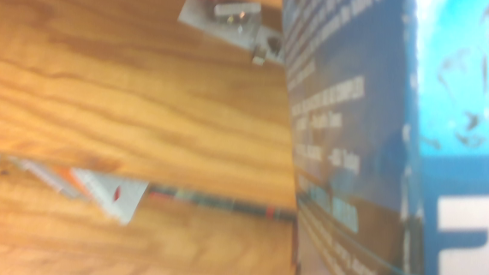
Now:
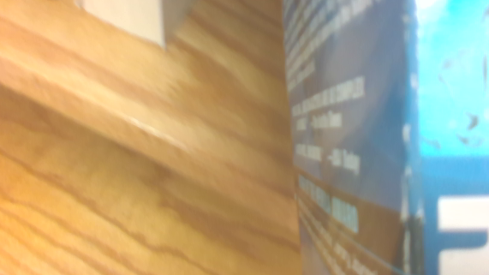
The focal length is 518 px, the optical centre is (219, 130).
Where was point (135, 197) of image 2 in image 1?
[24, 40]
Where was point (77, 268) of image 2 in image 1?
out of view
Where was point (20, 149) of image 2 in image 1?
out of view
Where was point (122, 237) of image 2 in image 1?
[20, 73]
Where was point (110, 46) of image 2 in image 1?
out of view
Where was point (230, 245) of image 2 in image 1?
[119, 63]
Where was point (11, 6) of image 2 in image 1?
out of view
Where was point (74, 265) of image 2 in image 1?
out of view
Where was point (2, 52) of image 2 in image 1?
out of view
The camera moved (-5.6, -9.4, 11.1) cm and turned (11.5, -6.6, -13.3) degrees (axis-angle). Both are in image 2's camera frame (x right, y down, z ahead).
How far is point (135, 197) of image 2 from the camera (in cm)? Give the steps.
Same point in image 1: (24, 40)
Lens distortion: small
Without the rotation = (24, 40) rotated by (-11.5, 6.6, 13.3) degrees = (105, 112)
Shift in y = 112 − 197 = -85 px
Pixels from centre = 112 − 130 = -18 px
Depth = (focal length × move down − pixels from centre × move ahead) ÷ shift = (518 × (-9.4) − (-18) × 11.1) ÷ (-85) = (-4869.2 − (-199.8)) ÷ (-85) = -4669.4 ÷ (-85) = 54.9 cm
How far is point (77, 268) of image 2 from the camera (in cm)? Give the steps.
Same point in image 1: out of view, so can't triangulate
Depth ≈ 50.3 cm
